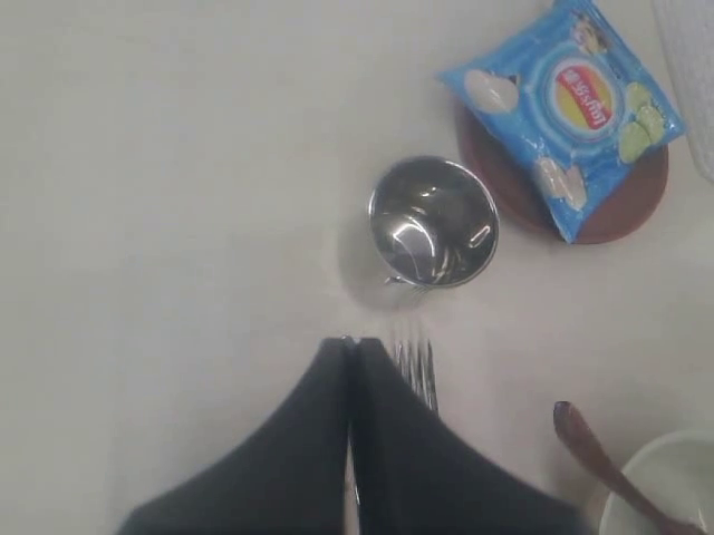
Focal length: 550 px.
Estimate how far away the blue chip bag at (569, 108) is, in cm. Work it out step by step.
True size ~ 12.0 cm
Endpoints: (514, 37), (624, 178)
Size in pixels = sqrt((624 - 514)**2 + (178 - 37)**2) = 179 px
Depth = focal length * true size / size in pixels = 550 * 12.0 / 179 = 36.9 cm
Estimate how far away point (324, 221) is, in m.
0.341
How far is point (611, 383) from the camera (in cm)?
35.1
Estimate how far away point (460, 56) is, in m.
0.400
